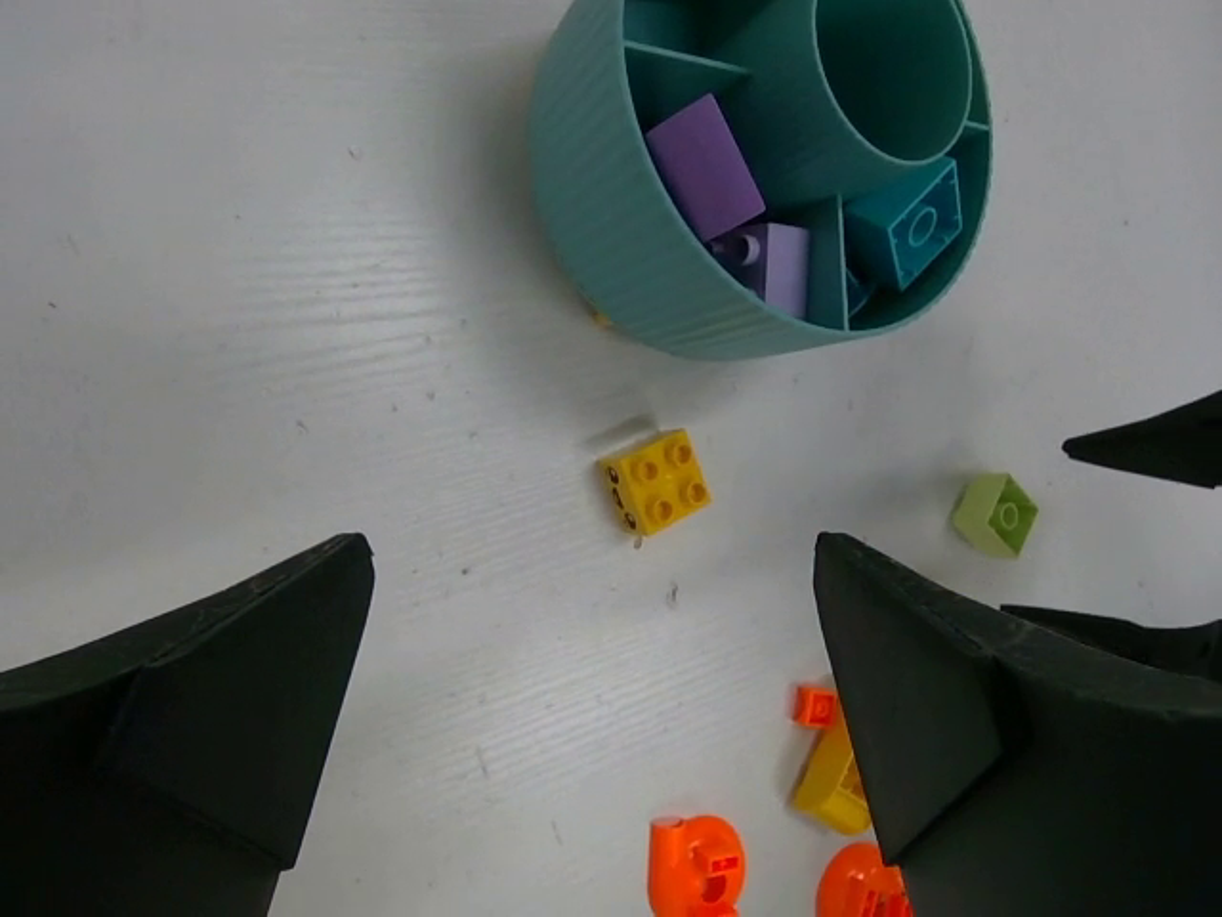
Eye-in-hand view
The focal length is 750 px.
Suppose the fingers open to 2 centimeters. Is the yellow square plastic brick at (655, 478) too wide to slip between them?
yes
With respect to the yellow square plastic brick at (655, 478), what is the relative position of the lime green brick at (995, 514) along the camera's left/right, up/down and forward/back axes?
right 17.5 centimeters; down 1.9 centimeters; forward 9.4 centimeters
Would a 6.4 centimeters gap between the fingers be too small for the lime green brick at (995, 514)?
no
